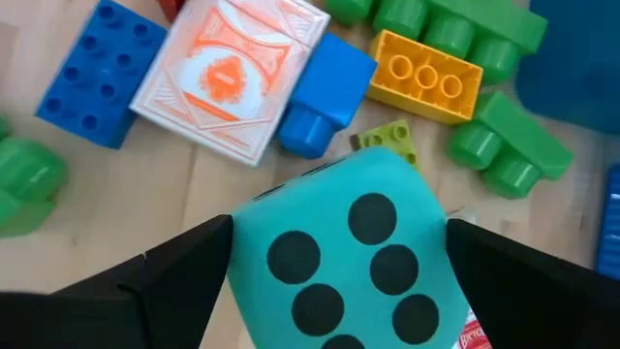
Question: Is the spot at (567, 324) farther from the camera than the spot at (455, 147)?
Answer: nope

Question: how far apart the spot at (567, 324) and the spot at (455, 147)
Give it in inches.
Answer: 5.4 in

Question: From the spot at (561, 301), how far is the spot at (150, 169)? Give it in inches.
Answer: 6.8 in

Question: Identify whichever of the spot at (511, 172) and the spot at (561, 301) lies farther from the camera.
Answer: the spot at (511, 172)

Question: Where along the depth axis is the spot at (546, 144), counting from the camera? Give it in inches.
Answer: 7.1 in

